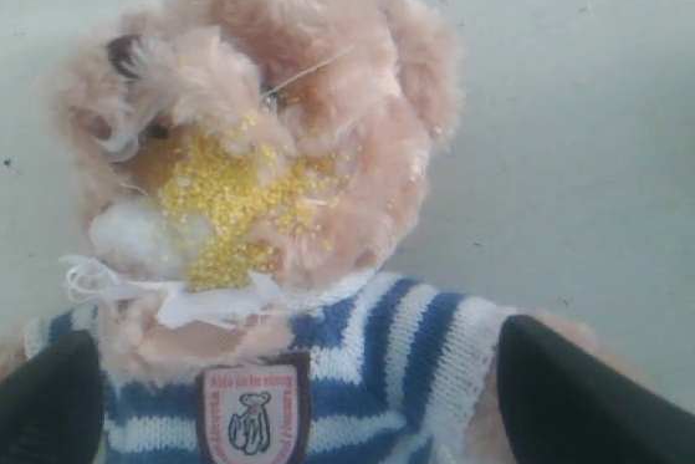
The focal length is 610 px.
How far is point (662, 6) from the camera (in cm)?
24.6
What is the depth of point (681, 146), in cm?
24.8
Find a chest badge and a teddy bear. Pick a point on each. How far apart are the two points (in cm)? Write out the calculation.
Chest badge: at (254, 412), depth ≈ 16.5 cm
Teddy bear: at (251, 126), depth ≈ 15.3 cm
Gap in the image plane ≈ 7.6 cm
Depth gap = 16.5 - 15.3 = 1.2 cm
Total distance = sqrt(gap in the image plane^2 + depth gap^2) = sqrt(7.6^2 + 1.2^2) = 7.7 cm
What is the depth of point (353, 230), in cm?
17.2
